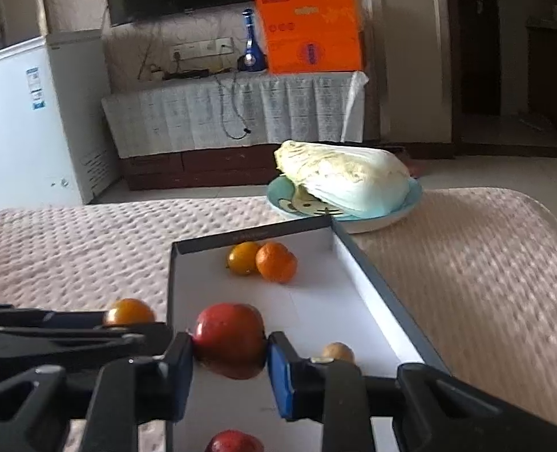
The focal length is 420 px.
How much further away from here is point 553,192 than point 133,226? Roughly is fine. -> Roughly 1172 mm farther from the camera.
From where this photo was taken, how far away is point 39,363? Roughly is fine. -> 110 mm or so.
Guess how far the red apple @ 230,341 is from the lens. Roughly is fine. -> 127 mm, roughly.
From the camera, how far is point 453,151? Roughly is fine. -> Close to 2134 mm.
